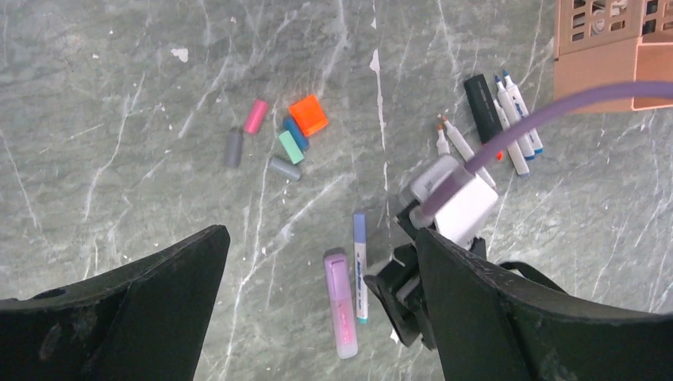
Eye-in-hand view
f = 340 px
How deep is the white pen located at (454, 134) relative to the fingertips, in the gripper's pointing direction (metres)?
Around 0.208 m forward.
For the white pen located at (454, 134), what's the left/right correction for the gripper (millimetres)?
Approximately 135 mm to the right.
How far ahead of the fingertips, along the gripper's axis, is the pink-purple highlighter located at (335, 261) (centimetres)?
The pink-purple highlighter located at (335, 261): 8.4 cm.
